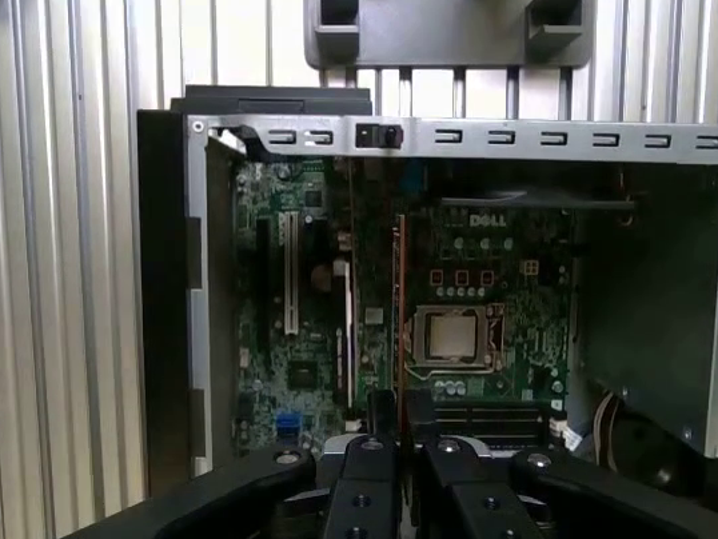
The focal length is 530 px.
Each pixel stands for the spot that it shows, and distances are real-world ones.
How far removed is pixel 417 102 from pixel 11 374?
1.211 ft

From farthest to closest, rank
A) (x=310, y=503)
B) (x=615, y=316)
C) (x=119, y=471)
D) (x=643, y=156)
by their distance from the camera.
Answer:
(x=119, y=471) > (x=615, y=316) > (x=643, y=156) > (x=310, y=503)

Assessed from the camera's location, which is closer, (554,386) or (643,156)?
(643,156)

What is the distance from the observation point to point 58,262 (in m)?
0.390

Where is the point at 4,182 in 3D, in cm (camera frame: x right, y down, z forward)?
(-26.1, -6.4, 38.3)

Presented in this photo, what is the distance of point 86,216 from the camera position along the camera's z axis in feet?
1.267

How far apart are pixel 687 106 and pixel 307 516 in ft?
1.347

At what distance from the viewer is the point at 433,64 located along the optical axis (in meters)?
0.376

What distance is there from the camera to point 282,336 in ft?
1.264

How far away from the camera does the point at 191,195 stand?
8.89 inches

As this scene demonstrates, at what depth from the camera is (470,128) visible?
21.7 cm

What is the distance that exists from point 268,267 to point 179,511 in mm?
289

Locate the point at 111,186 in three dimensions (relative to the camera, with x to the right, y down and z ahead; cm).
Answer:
(-18.2, -6.1, 38.4)

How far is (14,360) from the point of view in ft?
1.307

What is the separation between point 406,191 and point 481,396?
16.2cm

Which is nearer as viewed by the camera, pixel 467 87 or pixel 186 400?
pixel 186 400

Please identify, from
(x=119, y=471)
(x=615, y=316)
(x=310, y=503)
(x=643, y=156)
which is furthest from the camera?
(x=119, y=471)

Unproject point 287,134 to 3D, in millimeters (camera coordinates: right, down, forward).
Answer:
(-29, -55, 216)

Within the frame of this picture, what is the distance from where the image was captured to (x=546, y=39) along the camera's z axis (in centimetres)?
35.3

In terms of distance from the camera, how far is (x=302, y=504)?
0.108 metres

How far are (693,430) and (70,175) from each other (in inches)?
16.71

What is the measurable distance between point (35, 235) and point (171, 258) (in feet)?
0.755

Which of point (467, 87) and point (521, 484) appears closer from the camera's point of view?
point (521, 484)
